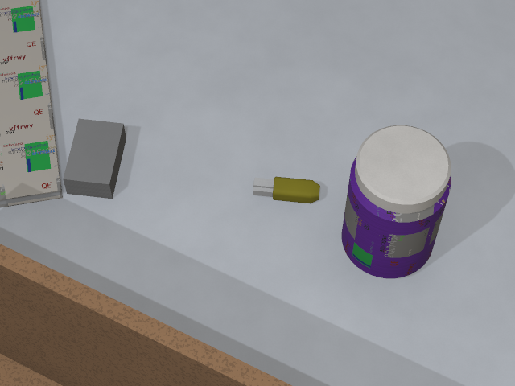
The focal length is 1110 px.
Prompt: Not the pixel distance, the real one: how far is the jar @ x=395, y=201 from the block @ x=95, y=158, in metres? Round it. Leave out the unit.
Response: 0.24

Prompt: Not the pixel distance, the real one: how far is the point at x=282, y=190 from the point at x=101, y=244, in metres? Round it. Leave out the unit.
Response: 0.14

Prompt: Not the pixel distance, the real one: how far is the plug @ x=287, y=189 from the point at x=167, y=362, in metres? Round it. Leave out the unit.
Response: 0.25

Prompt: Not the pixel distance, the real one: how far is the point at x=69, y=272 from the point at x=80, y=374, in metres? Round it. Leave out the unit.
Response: 0.11

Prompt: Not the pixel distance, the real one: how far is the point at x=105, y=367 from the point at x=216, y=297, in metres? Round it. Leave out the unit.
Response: 0.14

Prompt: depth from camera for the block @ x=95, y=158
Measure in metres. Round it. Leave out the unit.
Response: 0.83

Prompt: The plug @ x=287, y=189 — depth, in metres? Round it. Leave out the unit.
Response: 0.82

